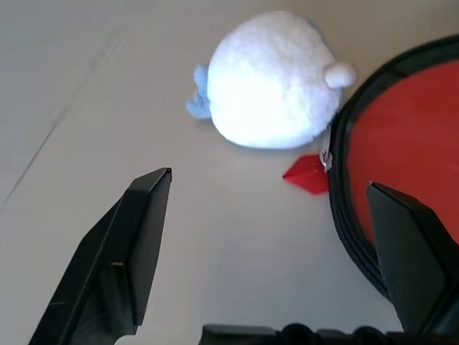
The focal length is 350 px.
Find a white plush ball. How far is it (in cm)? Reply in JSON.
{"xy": [276, 81], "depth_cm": 20.7}
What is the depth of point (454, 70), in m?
0.21
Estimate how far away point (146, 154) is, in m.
0.26
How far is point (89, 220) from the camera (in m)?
0.25
